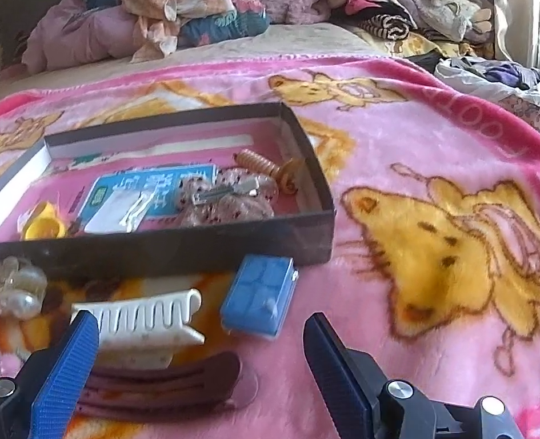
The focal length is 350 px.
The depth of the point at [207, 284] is 21.8 cm.
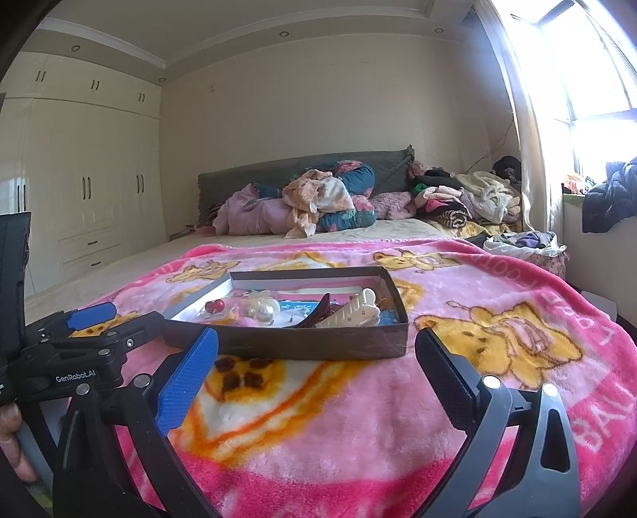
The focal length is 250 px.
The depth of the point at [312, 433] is 15.7 cm.
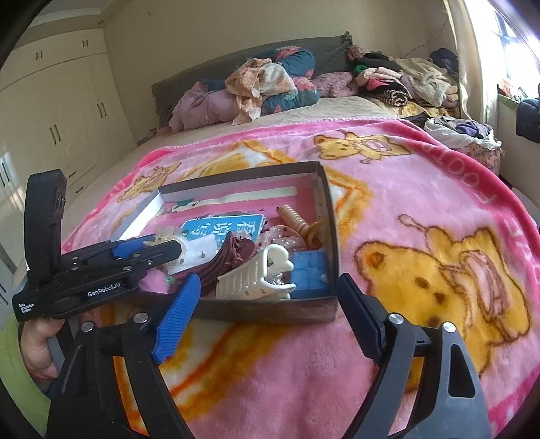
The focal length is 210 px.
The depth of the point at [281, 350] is 13.6 cm.
